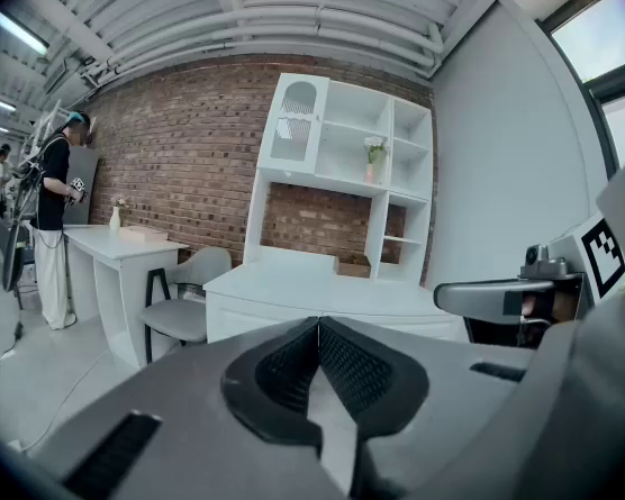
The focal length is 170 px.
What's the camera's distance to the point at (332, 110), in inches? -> Approx. 38.6 inches.
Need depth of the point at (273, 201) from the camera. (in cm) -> Approx. 112.7 centimetres.
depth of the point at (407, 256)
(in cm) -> Approx. 103.6 centimetres.
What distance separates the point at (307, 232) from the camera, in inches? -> Approx. 45.9 inches.
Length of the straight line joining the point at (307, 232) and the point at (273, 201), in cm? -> Approx. 31.6 centimetres.
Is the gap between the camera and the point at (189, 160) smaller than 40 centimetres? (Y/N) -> N.
